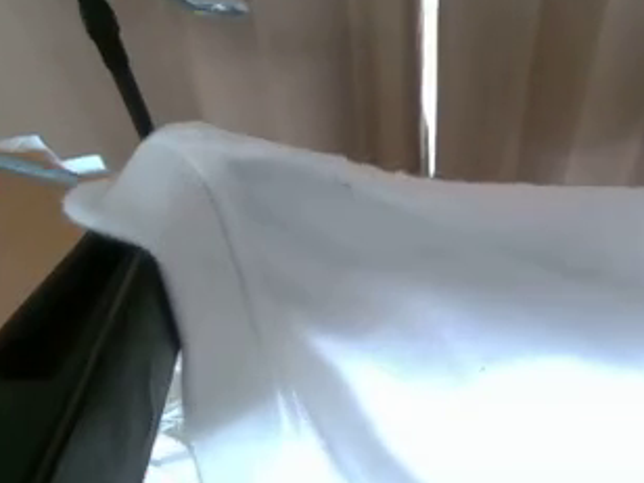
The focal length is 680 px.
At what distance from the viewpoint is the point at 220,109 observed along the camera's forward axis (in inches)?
41.66

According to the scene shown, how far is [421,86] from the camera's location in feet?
2.84

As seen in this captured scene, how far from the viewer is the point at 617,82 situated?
0.73 meters

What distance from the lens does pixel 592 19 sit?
67.8cm

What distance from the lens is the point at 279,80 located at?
954 millimetres

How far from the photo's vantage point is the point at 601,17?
0.67m

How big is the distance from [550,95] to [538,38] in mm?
88

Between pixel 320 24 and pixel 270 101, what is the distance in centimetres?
19.3

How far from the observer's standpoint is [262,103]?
1.01 m

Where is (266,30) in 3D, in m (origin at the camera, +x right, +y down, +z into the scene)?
(-0.072, -0.277, 0.877)

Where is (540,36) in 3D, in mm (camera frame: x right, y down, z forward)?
(247, -233, 725)

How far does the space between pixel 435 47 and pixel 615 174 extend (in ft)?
1.01

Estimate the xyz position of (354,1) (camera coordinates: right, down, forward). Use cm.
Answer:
(3.8, -28.7, 78.3)

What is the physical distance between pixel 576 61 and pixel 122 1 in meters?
0.60

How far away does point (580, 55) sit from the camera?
28.54 inches

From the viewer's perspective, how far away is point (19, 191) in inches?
63.69
